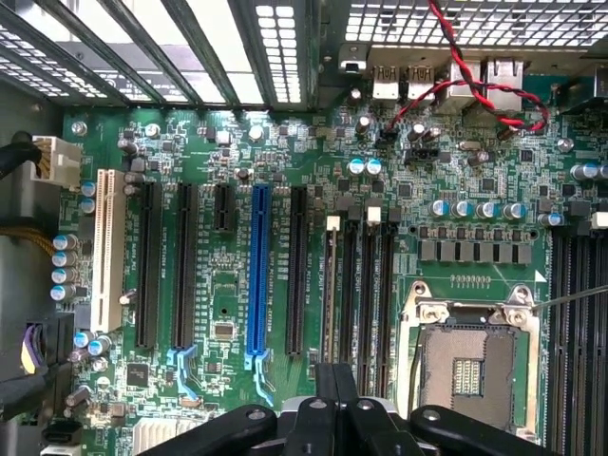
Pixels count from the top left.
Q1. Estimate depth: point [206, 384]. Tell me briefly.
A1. Looking through the camera, point [206, 384] is about 208 millimeters away.

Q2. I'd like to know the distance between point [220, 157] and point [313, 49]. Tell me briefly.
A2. Point [220, 157] and point [313, 49] are 88 millimeters apart.

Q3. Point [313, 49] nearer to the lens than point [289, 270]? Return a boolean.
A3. True

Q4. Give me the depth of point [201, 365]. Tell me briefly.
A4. Relative to the camera, point [201, 365] sits at a depth of 208 millimeters.

